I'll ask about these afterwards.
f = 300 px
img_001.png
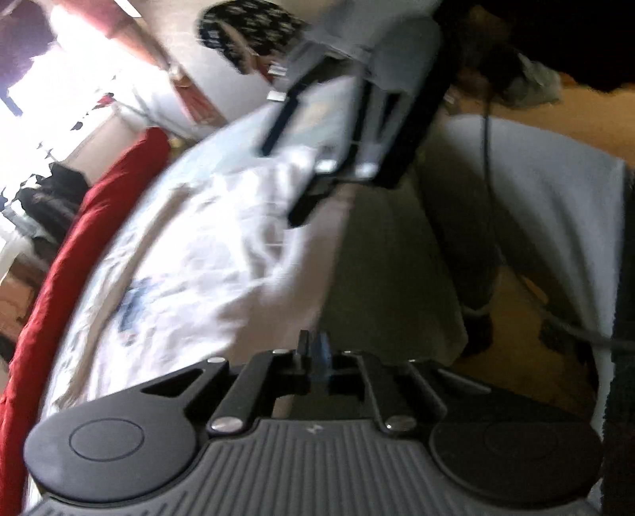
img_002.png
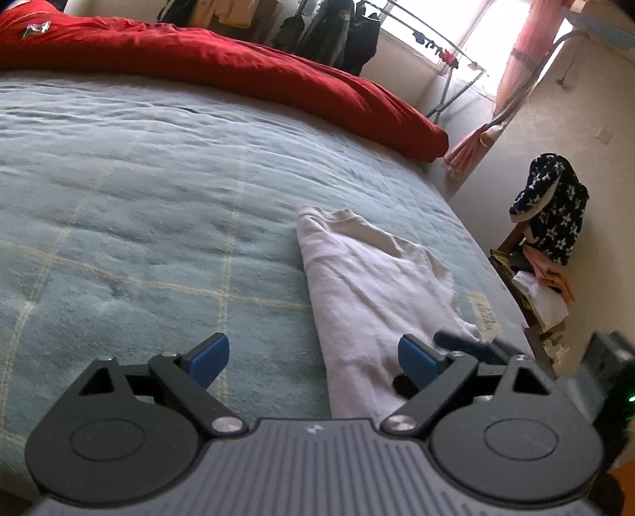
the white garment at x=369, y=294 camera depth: 27 centimeters
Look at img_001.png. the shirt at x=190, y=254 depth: 29 centimeters
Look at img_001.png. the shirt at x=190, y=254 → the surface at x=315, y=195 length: 20 centimeters
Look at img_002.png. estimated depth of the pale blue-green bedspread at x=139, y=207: 25 centimeters
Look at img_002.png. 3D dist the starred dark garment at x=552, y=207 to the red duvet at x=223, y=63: 126 centimeters
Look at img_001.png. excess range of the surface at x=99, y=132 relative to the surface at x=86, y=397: 166 centimeters
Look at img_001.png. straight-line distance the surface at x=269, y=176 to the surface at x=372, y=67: 21 centimeters
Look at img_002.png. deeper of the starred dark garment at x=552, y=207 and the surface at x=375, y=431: the starred dark garment at x=552, y=207
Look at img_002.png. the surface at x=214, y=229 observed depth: 27 centimeters
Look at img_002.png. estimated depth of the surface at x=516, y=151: 136 centimeters
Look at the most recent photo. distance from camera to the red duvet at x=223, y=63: 55 centimeters
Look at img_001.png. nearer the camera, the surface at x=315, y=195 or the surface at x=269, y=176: the surface at x=315, y=195
